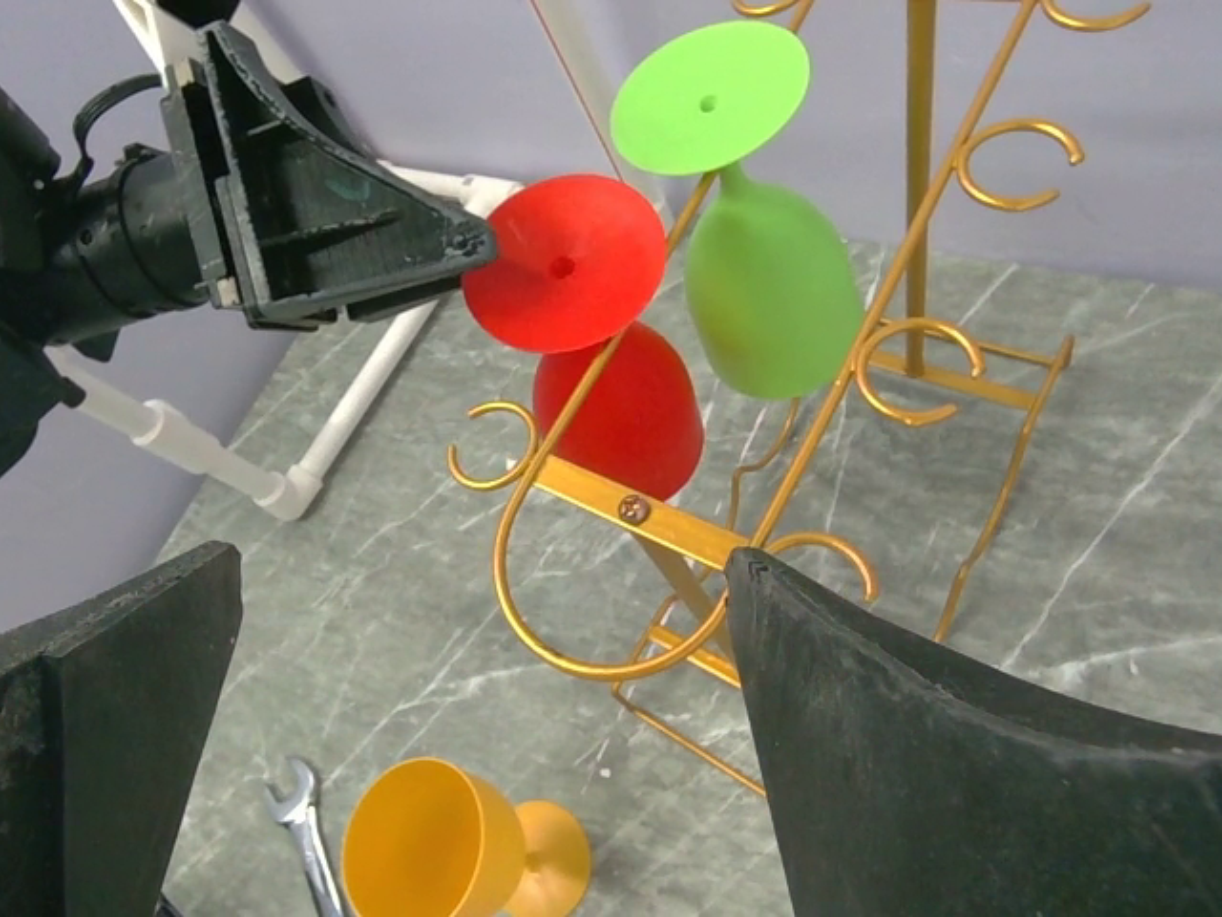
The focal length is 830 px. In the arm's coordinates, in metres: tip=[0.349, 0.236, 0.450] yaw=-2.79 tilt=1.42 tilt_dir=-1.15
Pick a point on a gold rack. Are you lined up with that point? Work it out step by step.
Gold rack: at (678, 535)
Spot straight below the gripper: (638, 684)
Offset right in the picture ≈ 0.012 m
Offset up in the picture ≈ 0.046 m
Picture right, in the arm's axes = (cos(yaw), sin(yaw)) = (cos(-2.79), sin(-2.79)) = (-0.939, -0.344)
Picture up, in the arm's axes = (-sin(yaw), cos(yaw)) = (0.344, -0.939)
Move = offset right × picture right + offset up × picture up = 0.012 × (-0.939, -0.344) + 0.046 × (0.344, -0.939) = (0.005, -0.047) m
Target = tip + move = (0.349, 0.236) + (0.005, -0.047) = (0.354, 0.189) m
Length of the move = √(0.005² + (-0.047)²) = 0.047 m
Lined up (within 0.02 m)? 0.047 ≥ 0.02, so no
